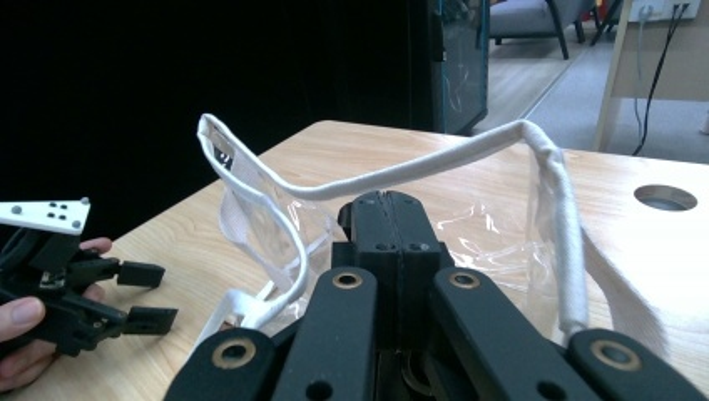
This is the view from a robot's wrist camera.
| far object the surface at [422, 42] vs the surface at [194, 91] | The surface at [422, 42] |
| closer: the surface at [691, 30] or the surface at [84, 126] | The surface at [84, 126] |
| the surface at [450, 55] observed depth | 162 cm |
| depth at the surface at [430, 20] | 135 cm |
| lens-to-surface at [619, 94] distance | 133 cm |
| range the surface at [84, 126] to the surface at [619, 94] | 172 cm |
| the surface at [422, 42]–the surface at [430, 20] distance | 8 cm |
